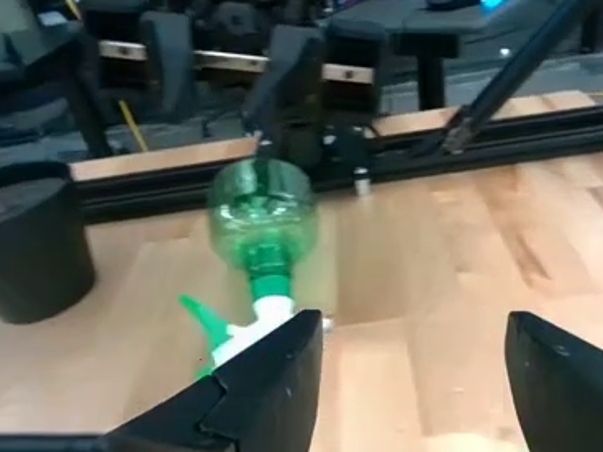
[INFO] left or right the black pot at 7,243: left
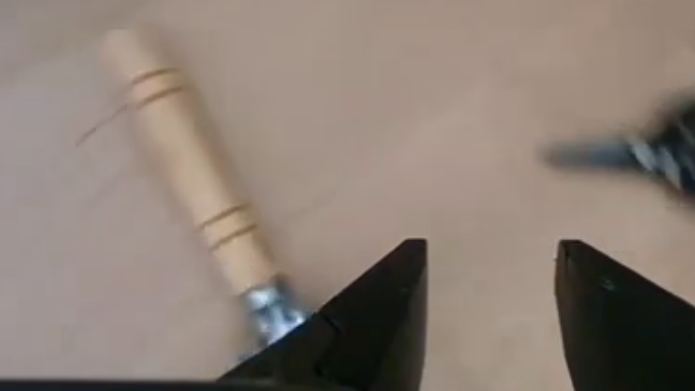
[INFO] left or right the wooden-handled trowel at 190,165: left
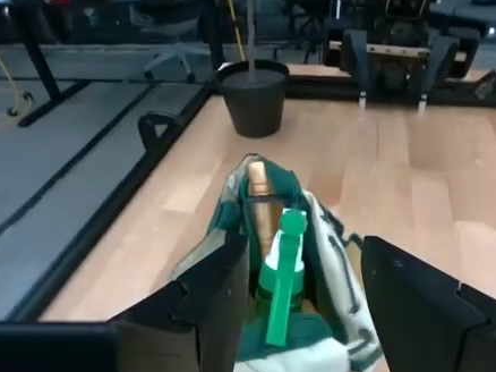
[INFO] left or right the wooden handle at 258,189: left
